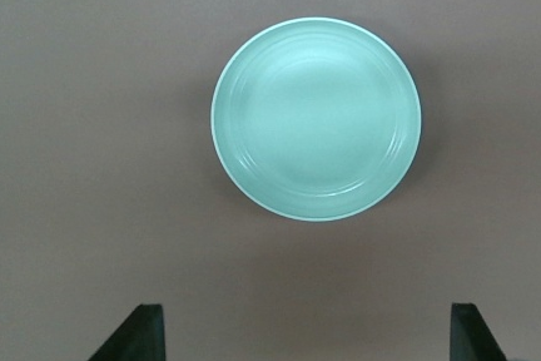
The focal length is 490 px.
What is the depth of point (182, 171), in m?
0.492
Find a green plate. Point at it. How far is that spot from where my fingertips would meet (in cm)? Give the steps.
Where the fingertips would meet: pixel (309, 314), depth ≈ 16.4 cm
Green plate: pixel (317, 113), depth ≈ 47.5 cm
Ahead = object depth - fingertip depth = 47.5 - 16.4 = 31.1 cm
Right of the fingertips ≈ -1.1 cm
Down from the fingertips ≈ -7.9 cm
Total distance = sqrt(ahead^2 + right^2 + down^2) = sqrt(31.1^2 + (-1.1)^2 + (-7.9)^2) = 32.1 cm
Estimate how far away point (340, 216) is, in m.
0.481
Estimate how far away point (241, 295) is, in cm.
53.0
